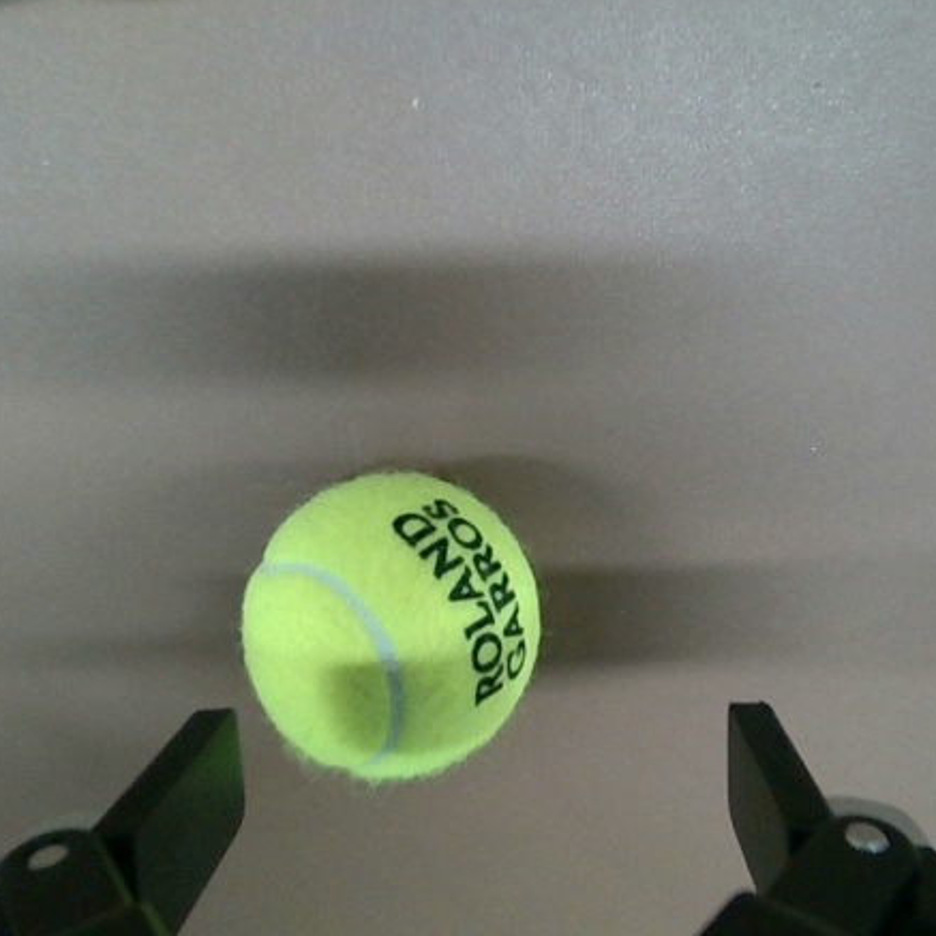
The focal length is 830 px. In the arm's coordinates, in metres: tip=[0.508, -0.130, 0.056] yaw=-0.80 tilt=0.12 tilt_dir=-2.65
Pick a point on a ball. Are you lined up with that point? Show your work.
Ball: pixel (390, 615)
Going straight down, the gripper lands at: (489, 702)
Gap right in the image ≈ -0.019 m
Gap up in the image ≈ 0.021 m
Image right, in the arm's axes = (cos(yaw), sin(yaw)) = (cos(-0.80), sin(-0.80)) = (0.697, -0.717)
Image up, in the arm's axes = (-sin(yaw), cos(yaw)) = (0.717, 0.697)
Move = gap right · image right + gap up · image up = -0.019 · (0.697, -0.717) + 0.021 · (0.717, 0.697) = (0.002, 0.028) m
New position = tip + move = (0.508, -0.130) + (0.002, 0.028) = (0.510, -0.102) m
Length of the move = √(0.002² + 0.028²) = 0.028 m
Lined up (within 0.02 m)? 0.028 ≥ 0.02, so no
